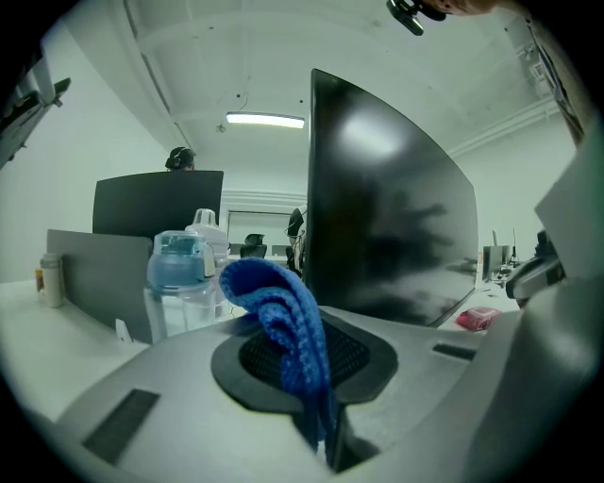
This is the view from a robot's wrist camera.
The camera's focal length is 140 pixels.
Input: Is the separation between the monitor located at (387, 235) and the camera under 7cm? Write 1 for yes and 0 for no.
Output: 0
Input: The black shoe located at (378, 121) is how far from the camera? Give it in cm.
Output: Not in the image
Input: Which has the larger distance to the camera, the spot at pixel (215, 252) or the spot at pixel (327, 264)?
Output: The spot at pixel (215, 252)
